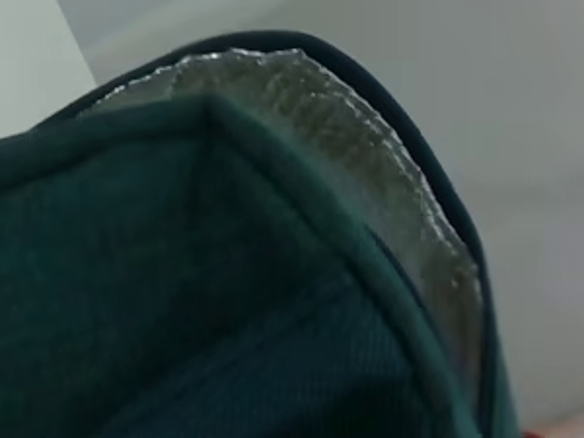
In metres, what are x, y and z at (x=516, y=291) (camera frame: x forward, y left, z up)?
(1.447, -0.262, -0.084)

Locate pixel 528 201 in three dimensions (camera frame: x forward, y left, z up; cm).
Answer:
(140.8, -26.9, 2.1)

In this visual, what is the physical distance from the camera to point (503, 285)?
1449mm

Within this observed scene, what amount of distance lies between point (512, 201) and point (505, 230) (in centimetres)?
3.7

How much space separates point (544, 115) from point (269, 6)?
0.335 metres

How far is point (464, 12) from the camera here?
1331 millimetres

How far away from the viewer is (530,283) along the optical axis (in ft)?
4.737

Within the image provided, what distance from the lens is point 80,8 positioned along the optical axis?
1043mm

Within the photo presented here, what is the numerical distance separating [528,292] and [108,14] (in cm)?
63.1

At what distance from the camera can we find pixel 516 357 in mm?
1476

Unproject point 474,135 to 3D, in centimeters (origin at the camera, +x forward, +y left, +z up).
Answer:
(137.3, -20.4, 9.6)

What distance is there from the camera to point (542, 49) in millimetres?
1355

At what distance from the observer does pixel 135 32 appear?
47.04 inches

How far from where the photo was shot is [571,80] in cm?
137.0

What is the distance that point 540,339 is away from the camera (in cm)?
146.4
